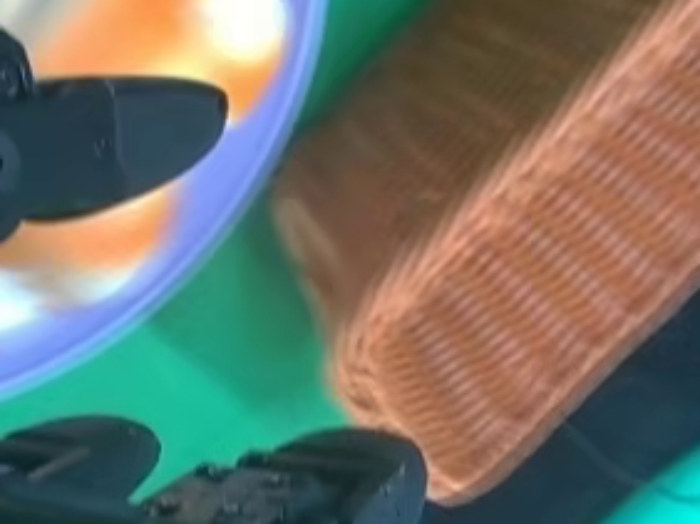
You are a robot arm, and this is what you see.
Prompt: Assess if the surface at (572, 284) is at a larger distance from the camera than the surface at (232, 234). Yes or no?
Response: yes

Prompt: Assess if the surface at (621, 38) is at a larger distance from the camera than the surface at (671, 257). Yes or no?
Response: no

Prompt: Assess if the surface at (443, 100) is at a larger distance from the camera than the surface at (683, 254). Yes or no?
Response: no

